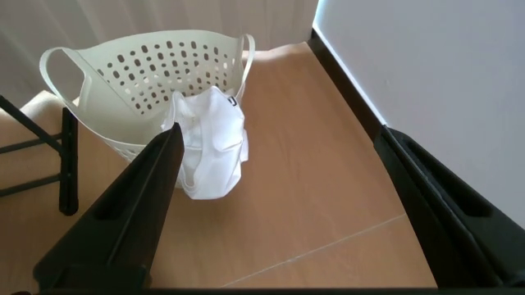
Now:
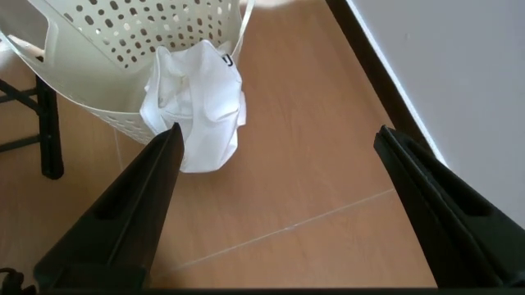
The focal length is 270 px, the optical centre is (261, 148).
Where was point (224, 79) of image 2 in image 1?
[229, 116]
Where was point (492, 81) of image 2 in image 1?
[461, 115]
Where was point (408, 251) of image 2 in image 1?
[410, 282]
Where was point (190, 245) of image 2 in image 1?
[195, 278]
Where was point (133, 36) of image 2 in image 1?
[150, 87]
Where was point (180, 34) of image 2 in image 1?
[190, 85]
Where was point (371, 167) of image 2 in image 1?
[367, 200]
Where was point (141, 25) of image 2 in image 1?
[158, 79]
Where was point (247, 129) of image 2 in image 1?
[250, 166]
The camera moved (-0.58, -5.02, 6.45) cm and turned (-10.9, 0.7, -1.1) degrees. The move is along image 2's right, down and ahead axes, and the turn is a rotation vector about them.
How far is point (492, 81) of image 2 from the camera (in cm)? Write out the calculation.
Match in image 1: (461, 115)
Lens distortion: small
With the camera's turn undone = (461, 115) rotated by (10.9, -0.7, 1.1) degrees = (465, 66)
Disparity in x = 465 − 492 = -27 px
Pixels from centre = 465 − 261 = 204 px
Depth = (focal length × move right − pixels from centre × move ahead) ÷ disparity = (270 × (-0.58) − 204 × 6.45) ÷ (-27) = (-156.6 − 1315.8) ÷ (-27) = -1472.4 ÷ (-27) = 54.5 cm
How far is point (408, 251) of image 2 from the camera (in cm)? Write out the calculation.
Match in image 1: (410, 282)
Lens distortion: small
With the camera's turn undone = (410, 282) rotated by (10.9, -0.7, 1.1) degrees = (393, 225)
Disparity in y = 225 − 251 = -26 px
Pixels from centre = 225 − 148 = 77 px
Depth = (focal length × move down − pixels from centre × move ahead) ÷ disparity = (270 × (-5.02) − 77 × 6.45) ÷ (-26) = (-1355.4 − 496.65) ÷ (-26) = -1852.05 ÷ (-26) = 71.2 cm
